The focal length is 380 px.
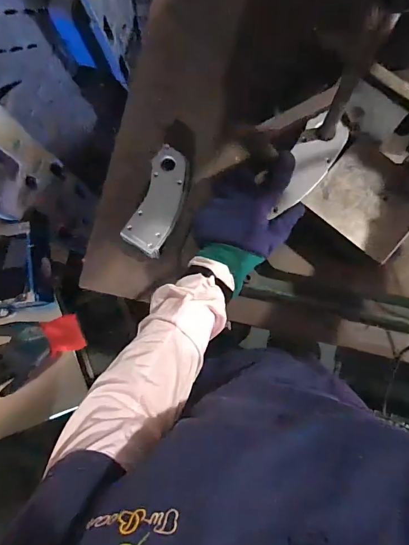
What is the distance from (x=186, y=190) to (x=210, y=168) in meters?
0.06

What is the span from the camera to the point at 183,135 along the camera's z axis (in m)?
0.64

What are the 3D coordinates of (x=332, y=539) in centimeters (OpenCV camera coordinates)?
(6.7, 14.0, 19.5)

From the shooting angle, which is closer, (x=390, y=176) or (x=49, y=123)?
(x=390, y=176)

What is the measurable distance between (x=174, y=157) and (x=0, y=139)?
0.27m

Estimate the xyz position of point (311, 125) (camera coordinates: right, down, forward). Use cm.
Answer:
(14.3, -19.5, 50.4)

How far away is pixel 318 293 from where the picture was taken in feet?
1.97

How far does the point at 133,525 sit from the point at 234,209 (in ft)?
1.16

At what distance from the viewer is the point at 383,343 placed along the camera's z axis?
59.7 cm

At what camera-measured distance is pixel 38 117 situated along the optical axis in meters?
0.82

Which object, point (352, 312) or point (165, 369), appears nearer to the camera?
point (165, 369)

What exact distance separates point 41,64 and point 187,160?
0.43 m

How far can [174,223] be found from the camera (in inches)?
24.43

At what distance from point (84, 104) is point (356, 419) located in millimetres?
950

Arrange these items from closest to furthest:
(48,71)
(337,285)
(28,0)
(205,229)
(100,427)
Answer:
(100,427), (205,229), (337,285), (28,0), (48,71)

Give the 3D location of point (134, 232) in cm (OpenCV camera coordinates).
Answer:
(-11.1, -6.4, 60.4)

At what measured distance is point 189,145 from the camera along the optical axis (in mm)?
637

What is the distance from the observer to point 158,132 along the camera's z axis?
2.078 ft

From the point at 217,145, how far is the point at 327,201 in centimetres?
23.8

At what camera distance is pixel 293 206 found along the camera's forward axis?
19.23 inches

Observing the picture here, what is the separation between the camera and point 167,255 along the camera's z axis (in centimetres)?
63.7

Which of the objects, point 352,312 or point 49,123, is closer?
point 352,312

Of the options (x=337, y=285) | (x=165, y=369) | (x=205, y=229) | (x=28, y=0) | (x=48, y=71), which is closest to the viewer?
(x=165, y=369)
